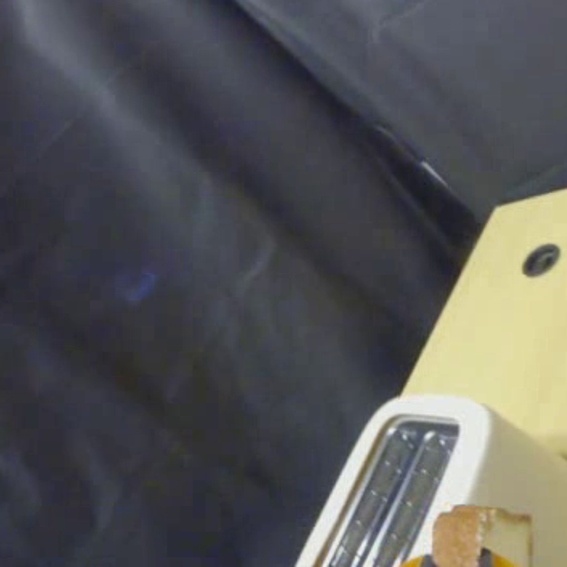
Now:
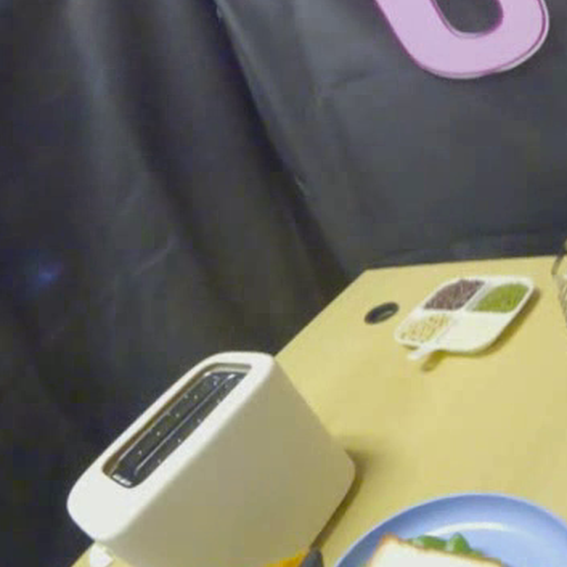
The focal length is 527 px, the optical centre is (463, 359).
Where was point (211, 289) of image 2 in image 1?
[327, 275]
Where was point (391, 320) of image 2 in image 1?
[558, 268]
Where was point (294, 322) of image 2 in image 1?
[436, 286]
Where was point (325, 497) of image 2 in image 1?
out of view
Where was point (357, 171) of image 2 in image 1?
[449, 103]
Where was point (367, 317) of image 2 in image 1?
[524, 267]
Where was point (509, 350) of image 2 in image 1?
out of view
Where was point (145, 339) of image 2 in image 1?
[278, 353]
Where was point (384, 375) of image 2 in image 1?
out of view
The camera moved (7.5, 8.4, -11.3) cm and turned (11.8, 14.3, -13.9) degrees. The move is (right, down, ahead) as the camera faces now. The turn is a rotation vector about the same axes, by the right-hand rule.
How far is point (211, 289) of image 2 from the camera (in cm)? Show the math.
In image 1: (327, 275)
Lens distortion: too large to triangulate
Estimated depth ≈ 84.2 cm
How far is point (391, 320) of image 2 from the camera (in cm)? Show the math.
In image 1: (558, 268)
Lens distortion: too large to triangulate
Estimated depth ≈ 77.1 cm
